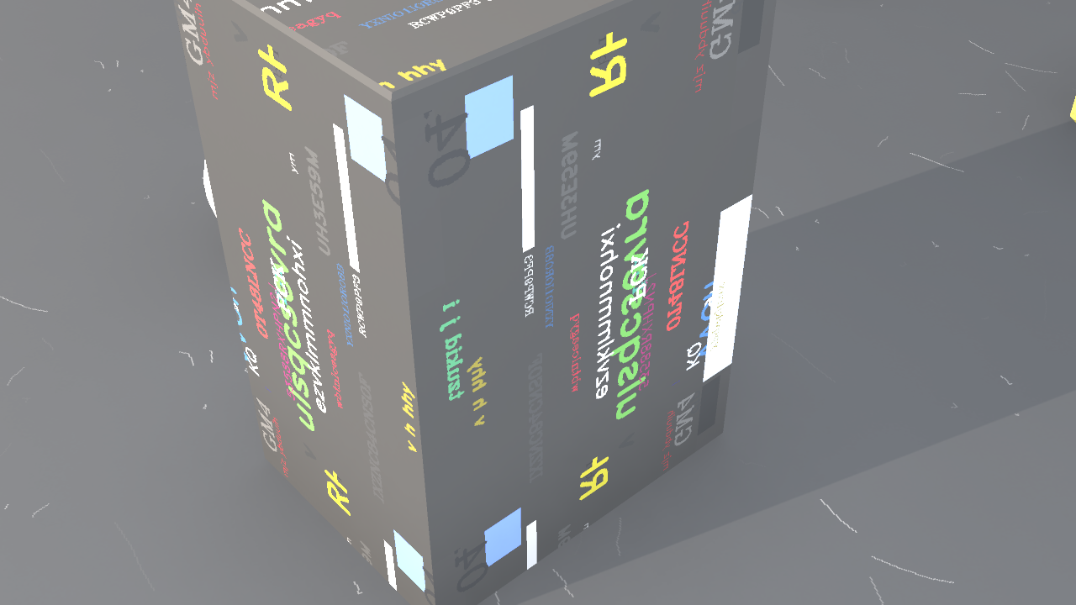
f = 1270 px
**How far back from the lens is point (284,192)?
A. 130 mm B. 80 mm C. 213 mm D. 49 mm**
C

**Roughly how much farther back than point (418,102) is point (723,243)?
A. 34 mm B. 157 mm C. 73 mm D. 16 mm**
C

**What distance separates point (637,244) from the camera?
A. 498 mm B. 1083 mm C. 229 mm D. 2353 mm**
C

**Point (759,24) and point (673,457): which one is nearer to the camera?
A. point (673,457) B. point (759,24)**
B

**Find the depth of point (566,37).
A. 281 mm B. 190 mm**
B

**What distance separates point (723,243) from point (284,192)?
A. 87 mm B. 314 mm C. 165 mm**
A

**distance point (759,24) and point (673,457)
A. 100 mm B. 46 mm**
A

